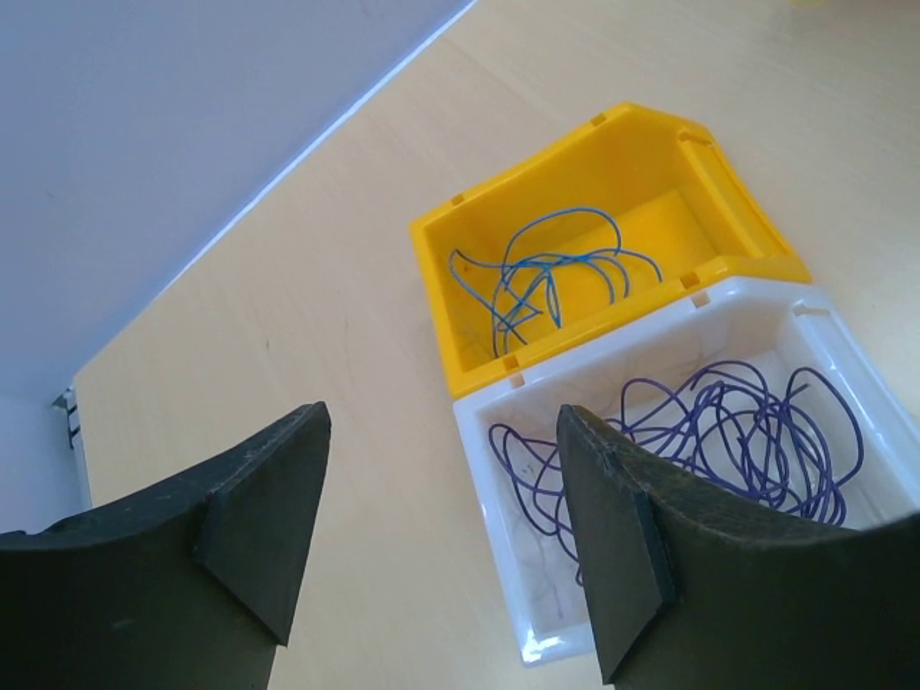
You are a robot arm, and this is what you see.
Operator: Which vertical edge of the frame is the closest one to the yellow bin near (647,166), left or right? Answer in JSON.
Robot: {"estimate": "right"}
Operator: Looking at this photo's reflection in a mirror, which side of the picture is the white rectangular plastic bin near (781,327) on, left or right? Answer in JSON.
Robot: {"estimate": "left"}
